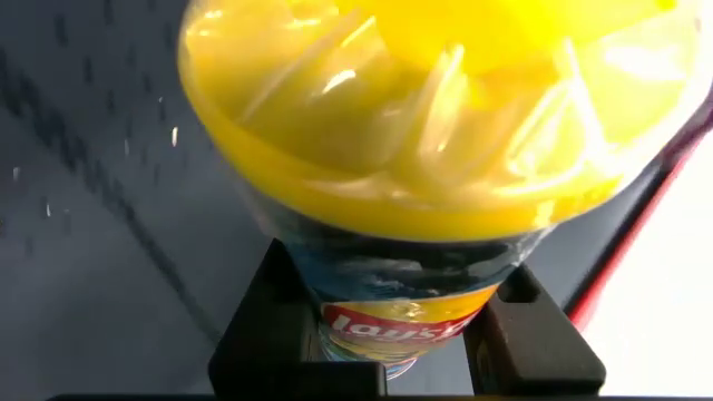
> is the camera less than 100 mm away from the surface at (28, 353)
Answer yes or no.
no
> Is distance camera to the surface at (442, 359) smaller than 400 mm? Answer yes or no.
yes
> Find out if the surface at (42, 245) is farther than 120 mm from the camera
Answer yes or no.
yes
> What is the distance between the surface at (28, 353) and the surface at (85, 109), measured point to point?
About 157 mm.
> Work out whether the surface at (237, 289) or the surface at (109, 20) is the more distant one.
Probably the surface at (237, 289).
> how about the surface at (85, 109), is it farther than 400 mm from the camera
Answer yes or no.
no
